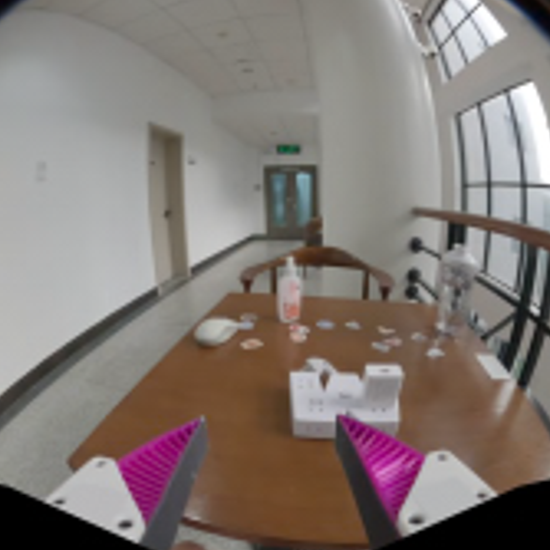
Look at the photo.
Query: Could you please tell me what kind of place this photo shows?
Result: An indoor hallway
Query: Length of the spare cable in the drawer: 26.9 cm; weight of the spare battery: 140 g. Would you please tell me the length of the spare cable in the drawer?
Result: The spare cable in the drawer is 26.9 cm long.
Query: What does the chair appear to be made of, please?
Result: Wood
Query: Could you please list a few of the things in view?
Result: Table, chair, bottles, white box, door, windows
Query: If I'm looking through this camera, how far away is the point at x=350, y=120? Round it. Write numbers in words.
Result: One hundred sixty-one centimetres
